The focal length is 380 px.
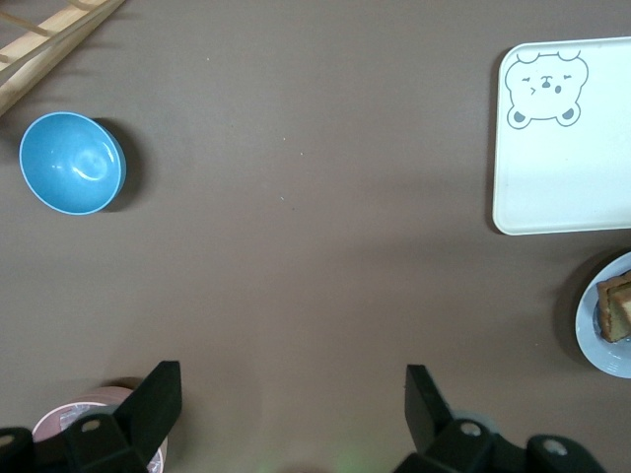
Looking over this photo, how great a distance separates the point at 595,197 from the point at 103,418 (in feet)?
2.228

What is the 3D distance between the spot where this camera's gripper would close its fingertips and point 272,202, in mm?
431

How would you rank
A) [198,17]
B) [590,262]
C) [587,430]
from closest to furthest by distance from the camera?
[198,17]
[590,262]
[587,430]

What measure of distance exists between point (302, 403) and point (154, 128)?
1.633 feet

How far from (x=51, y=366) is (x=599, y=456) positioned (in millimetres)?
964

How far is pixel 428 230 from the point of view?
0.585 meters

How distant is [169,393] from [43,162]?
0.536 m

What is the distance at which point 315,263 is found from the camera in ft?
1.954

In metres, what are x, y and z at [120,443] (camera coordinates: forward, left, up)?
(0.093, 0.049, -0.050)

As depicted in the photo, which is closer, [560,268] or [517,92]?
[517,92]

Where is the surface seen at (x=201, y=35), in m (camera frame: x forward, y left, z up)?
(0.523, 0.161, 0.283)

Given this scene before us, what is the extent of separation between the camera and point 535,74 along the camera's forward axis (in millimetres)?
534

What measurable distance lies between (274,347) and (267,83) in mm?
407

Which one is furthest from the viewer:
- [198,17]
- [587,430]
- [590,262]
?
[587,430]

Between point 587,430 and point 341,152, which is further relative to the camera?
point 587,430

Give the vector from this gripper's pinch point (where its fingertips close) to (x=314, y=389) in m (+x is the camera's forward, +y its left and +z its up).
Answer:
(0.480, -0.002, -0.189)

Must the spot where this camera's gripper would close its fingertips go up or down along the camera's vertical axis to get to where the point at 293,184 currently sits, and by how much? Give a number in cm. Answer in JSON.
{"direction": "up", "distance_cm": 14.6}

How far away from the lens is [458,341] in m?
0.626

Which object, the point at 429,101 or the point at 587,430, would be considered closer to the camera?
the point at 429,101

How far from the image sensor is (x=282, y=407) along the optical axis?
65.2 cm

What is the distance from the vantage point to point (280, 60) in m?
0.531

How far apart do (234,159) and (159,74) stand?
15.5cm

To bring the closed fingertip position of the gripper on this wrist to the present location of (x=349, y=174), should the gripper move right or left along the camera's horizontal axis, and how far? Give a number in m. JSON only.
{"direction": "right", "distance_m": 0.056}

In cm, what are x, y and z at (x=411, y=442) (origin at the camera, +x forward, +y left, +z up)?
(66.7, -16.3, -35.6)

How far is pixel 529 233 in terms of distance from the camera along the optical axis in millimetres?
583

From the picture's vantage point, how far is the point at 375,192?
572 mm

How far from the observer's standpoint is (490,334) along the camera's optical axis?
62.4cm
